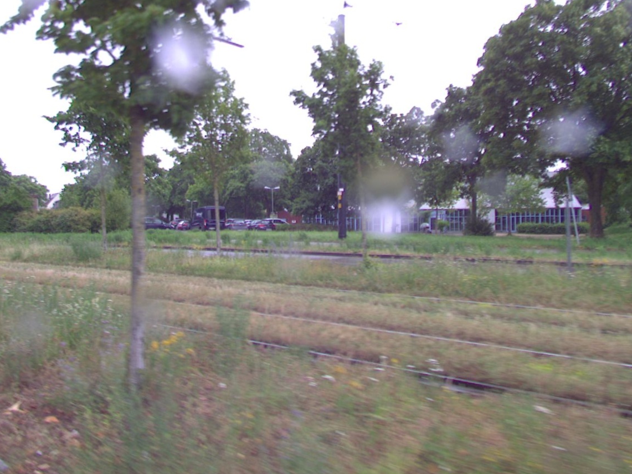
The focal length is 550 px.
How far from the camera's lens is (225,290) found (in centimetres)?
1063

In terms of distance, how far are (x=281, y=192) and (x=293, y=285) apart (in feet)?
172

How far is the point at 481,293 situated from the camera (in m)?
10.2

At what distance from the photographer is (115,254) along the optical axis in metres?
19.6

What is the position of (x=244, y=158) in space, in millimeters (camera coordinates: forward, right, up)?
(17667, -2324, 2477)

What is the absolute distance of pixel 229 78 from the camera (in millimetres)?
4296

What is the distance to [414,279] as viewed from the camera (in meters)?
11.4

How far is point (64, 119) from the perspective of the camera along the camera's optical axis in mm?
19840

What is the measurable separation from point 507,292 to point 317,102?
6378 mm

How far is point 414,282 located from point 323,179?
37859 millimetres

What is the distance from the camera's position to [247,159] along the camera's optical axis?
17782mm

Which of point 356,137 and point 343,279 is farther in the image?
point 356,137

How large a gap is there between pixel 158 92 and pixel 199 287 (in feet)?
27.0

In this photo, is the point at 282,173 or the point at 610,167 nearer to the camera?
the point at 610,167

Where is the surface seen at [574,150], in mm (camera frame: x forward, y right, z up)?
(23974, 10998, 3588)

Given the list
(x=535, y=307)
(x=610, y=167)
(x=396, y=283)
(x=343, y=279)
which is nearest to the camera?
(x=535, y=307)

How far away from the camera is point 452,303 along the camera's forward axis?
9.70m

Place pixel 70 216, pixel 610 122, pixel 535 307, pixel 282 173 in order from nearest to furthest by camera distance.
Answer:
pixel 535 307 < pixel 610 122 < pixel 70 216 < pixel 282 173

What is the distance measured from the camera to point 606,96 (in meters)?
24.5

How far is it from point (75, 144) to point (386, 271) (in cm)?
1316

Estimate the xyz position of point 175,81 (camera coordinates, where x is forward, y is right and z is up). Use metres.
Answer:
(3.85, -1.00, 1.08)

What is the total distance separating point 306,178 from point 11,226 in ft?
83.0

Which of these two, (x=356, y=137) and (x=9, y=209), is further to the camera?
(x=9, y=209)
